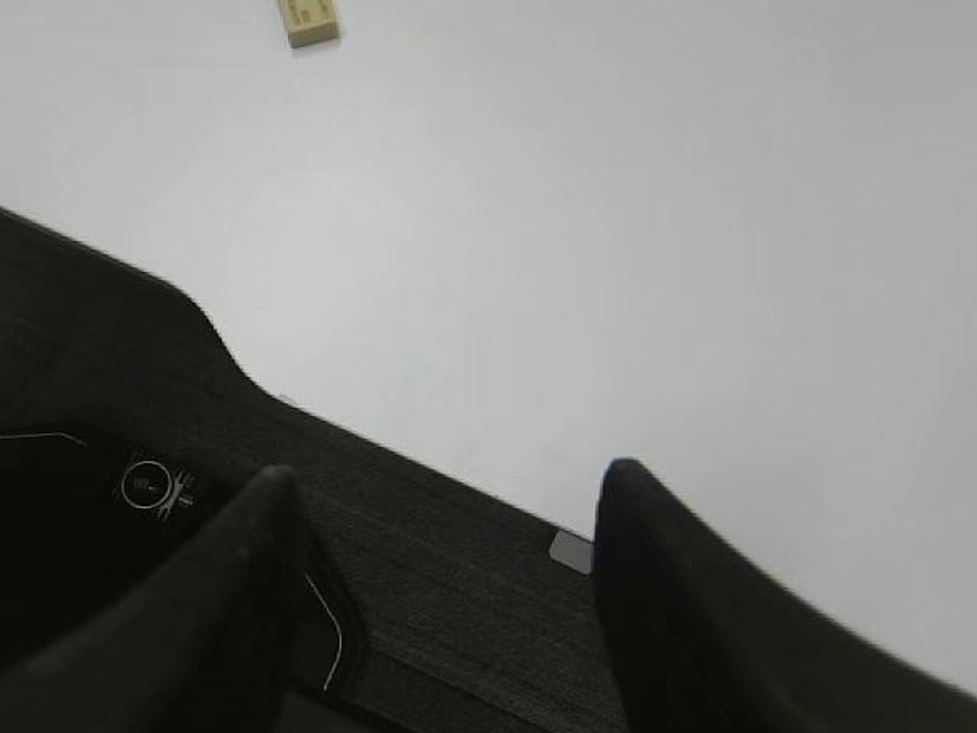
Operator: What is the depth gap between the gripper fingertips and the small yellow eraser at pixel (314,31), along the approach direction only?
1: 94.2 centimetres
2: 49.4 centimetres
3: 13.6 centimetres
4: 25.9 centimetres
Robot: 4
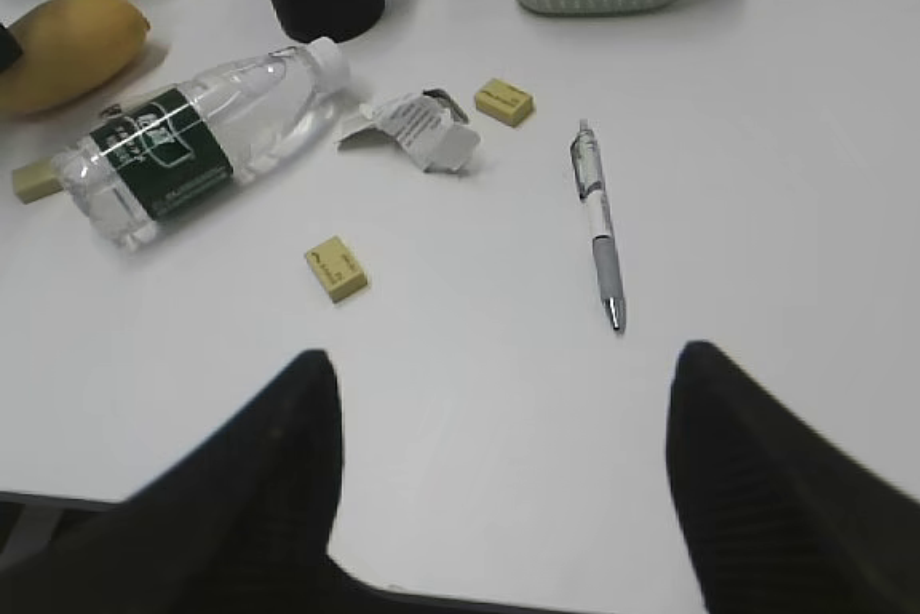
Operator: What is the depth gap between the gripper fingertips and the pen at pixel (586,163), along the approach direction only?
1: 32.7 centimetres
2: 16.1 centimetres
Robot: 1
